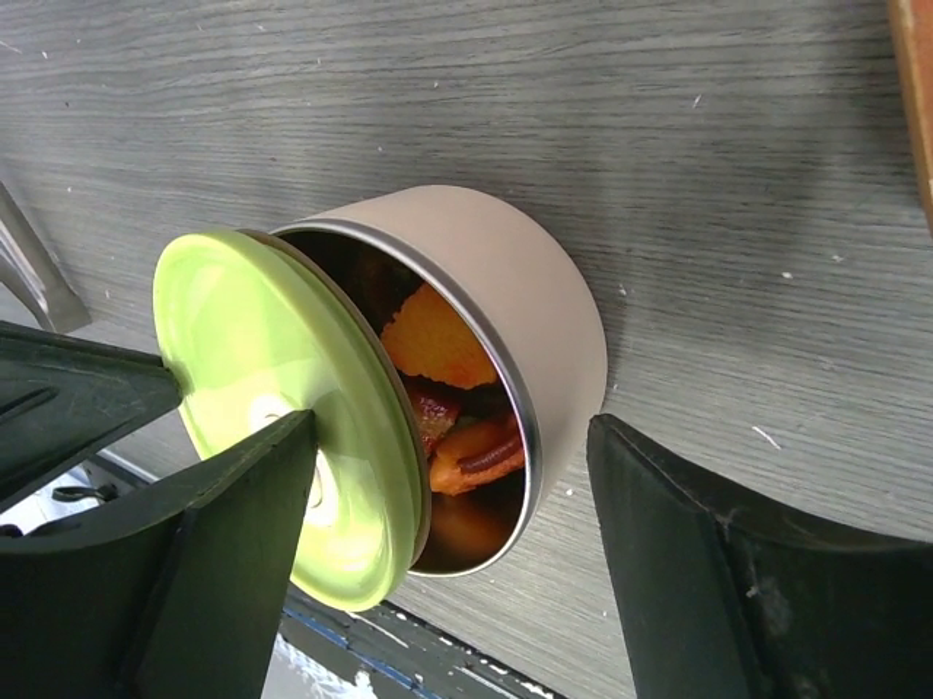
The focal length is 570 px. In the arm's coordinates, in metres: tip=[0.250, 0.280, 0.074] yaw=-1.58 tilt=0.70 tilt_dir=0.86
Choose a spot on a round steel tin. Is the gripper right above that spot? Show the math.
Round steel tin: pixel (532, 291)
Where the gripper would land: (450, 424)
Offset right in the image: about 0.010 m
Offset up in the image: about 0.031 m
Image right, in the arm's axes = (cos(yaw), sin(yaw)) = (cos(-1.58), sin(-1.58)) = (-0.009, -1.000)
Image up, in the arm's axes = (-sin(yaw), cos(yaw)) = (1.000, -0.009)
Move = offset right * image right + offset up * image up = 0.010 * (-0.009, -1.000) + 0.031 * (1.000, -0.009) = (0.031, -0.010) m
Target = tip + move = (0.250, 0.280) + (0.031, -0.010) = (0.281, 0.270) m
Distance to move = sqrt(0.031^2 + (-0.010)^2) = 0.033 m
Lined up (within 0.02 m)? 0.033 >= 0.02, so no
